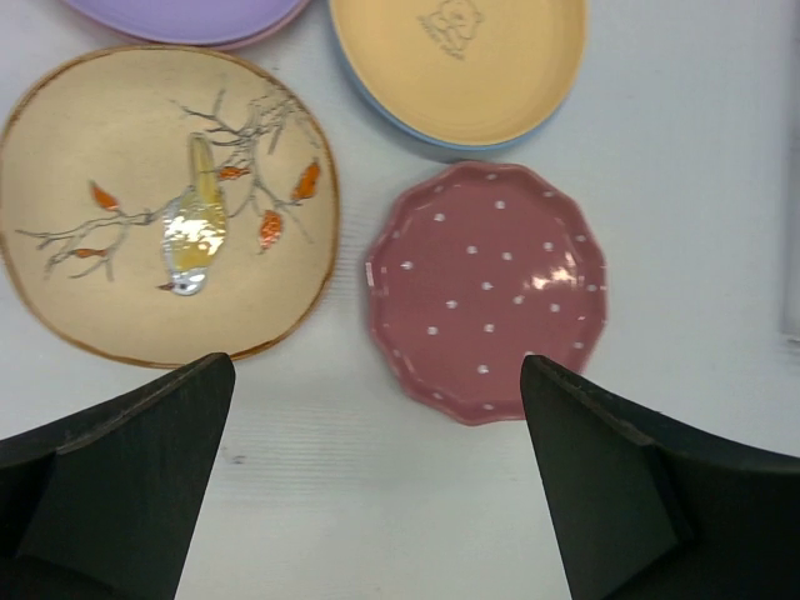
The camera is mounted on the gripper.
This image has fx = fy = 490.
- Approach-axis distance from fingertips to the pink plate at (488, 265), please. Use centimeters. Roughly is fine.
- roughly 18 cm
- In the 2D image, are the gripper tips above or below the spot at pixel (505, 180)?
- below
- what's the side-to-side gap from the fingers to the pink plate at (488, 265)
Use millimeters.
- 75 mm to the right
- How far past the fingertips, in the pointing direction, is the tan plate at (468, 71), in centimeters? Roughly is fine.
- roughly 29 cm
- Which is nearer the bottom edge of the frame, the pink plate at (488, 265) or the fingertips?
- the fingertips
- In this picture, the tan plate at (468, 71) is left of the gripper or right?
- right
